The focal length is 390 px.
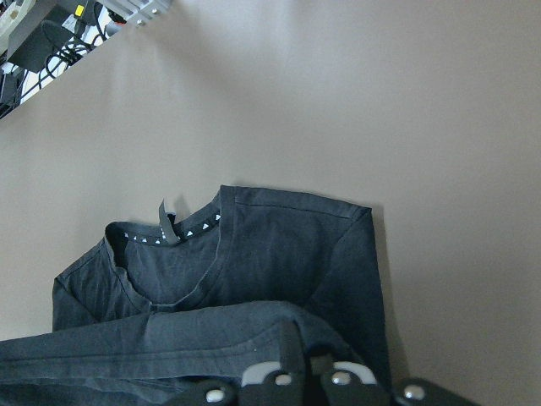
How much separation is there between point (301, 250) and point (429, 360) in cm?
12.5

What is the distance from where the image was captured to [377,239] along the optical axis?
0.309 meters

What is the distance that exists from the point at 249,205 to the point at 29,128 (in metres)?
0.565

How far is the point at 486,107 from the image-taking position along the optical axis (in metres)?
0.281

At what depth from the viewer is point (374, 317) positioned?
290 mm

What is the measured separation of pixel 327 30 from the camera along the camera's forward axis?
36.8cm

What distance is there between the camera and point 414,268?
28.9 centimetres

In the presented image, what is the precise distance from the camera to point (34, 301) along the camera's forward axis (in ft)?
1.911

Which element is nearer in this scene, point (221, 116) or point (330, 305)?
point (330, 305)

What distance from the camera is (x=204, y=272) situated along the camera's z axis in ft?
1.280

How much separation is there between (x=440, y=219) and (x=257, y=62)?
0.805 feet

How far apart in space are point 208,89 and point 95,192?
0.760 feet

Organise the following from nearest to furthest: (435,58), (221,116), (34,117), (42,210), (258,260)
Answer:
(435,58)
(258,260)
(221,116)
(42,210)
(34,117)

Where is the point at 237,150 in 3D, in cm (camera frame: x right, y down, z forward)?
(-3.6, -5.3, 40.4)

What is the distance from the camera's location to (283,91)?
384 millimetres

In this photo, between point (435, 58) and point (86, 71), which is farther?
point (86, 71)

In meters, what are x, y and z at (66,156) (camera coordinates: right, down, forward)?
(-0.321, -0.071, 0.611)

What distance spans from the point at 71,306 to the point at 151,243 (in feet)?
0.484

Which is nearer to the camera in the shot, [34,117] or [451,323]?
[451,323]

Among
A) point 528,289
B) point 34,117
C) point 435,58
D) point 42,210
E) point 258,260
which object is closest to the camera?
point 528,289

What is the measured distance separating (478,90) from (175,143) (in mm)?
320

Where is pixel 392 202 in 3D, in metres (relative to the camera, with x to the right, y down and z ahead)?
(0.095, 0.001, 0.308)

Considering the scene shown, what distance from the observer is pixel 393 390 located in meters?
0.101
